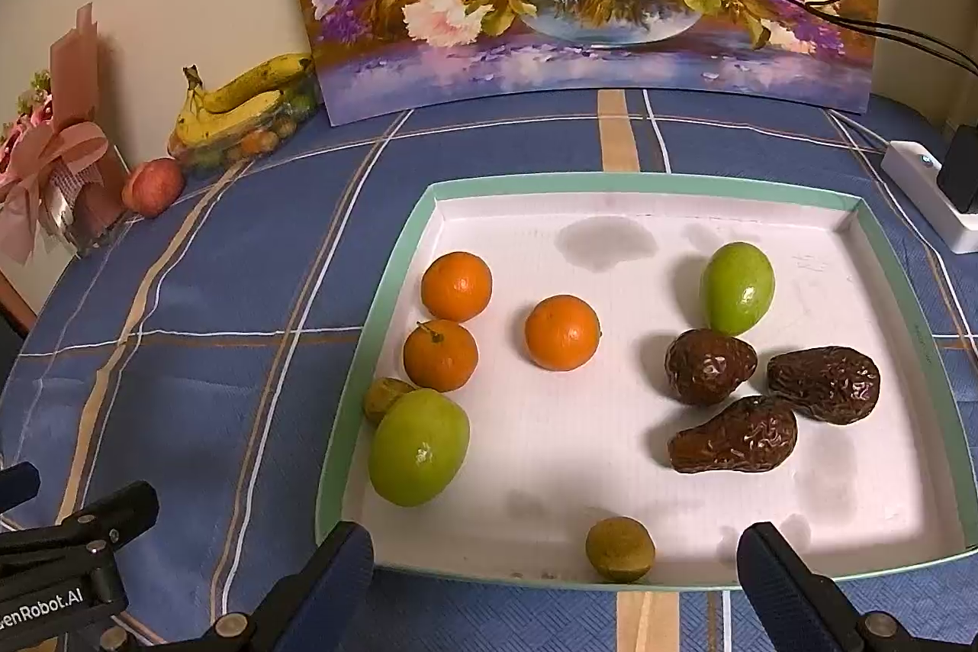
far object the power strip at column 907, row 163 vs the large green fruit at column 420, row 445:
power strip
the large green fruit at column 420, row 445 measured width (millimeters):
37
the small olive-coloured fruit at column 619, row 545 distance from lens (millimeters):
166
